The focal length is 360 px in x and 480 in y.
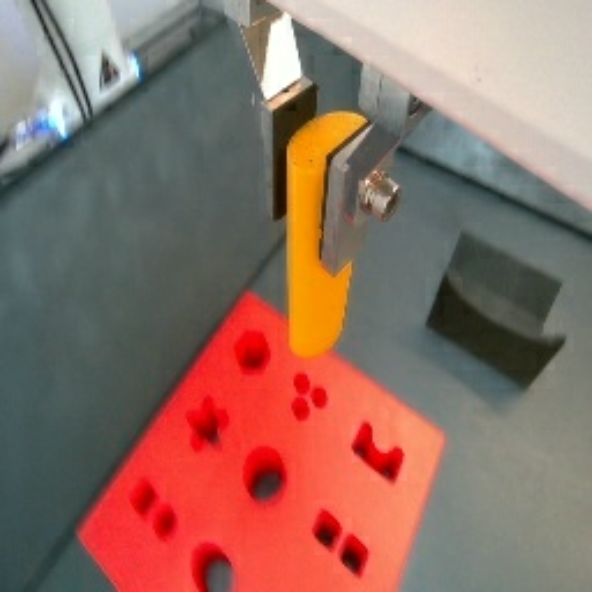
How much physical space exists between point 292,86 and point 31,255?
1.025 feet

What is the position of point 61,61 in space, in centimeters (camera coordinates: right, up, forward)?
(-30.6, 23.9, 48.1)

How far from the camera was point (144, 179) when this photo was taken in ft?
1.294

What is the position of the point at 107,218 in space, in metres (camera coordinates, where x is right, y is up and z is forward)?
(-0.187, 0.062, 0.370)

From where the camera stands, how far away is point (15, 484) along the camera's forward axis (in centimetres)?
31.6

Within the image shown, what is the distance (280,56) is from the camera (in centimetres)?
12.1

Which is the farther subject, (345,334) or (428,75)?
(345,334)

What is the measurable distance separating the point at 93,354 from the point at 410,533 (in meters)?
0.316

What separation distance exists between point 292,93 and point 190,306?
32.2 centimetres

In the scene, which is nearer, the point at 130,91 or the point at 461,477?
the point at 461,477

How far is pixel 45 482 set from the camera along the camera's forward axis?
1.084 feet

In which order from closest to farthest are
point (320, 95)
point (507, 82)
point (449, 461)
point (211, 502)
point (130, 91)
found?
point (507, 82) < point (211, 502) < point (449, 461) < point (130, 91) < point (320, 95)

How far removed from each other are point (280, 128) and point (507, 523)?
0.359m

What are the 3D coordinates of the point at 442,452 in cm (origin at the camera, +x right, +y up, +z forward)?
(15.8, -11.8, 37.0)

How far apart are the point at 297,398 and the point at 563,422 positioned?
28.6 centimetres

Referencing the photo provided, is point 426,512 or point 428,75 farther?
point 426,512

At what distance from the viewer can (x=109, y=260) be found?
1.213 ft

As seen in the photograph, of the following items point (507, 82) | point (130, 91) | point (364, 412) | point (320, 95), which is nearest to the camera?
point (507, 82)

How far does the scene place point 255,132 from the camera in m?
0.484

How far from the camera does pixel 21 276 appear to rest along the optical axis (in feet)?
1.065

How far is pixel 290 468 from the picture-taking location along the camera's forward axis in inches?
12.48

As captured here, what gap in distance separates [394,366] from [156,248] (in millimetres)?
287

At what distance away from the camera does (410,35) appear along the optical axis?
0.222 ft
